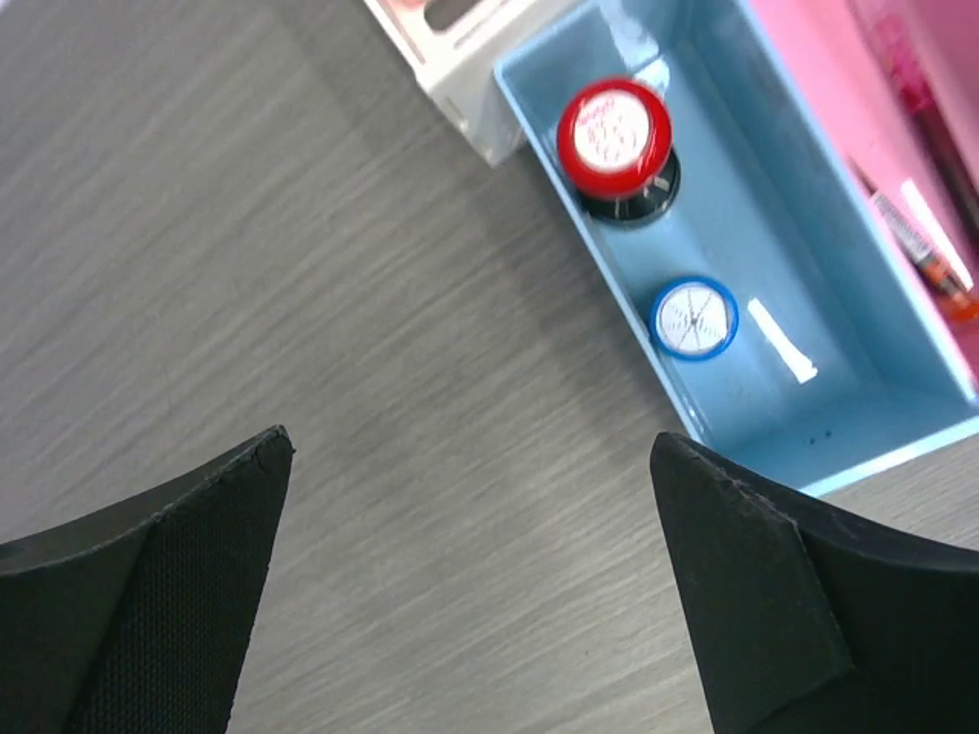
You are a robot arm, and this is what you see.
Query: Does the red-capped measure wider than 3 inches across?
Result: No
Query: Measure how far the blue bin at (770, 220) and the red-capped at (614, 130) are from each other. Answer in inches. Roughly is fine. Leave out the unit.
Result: 4
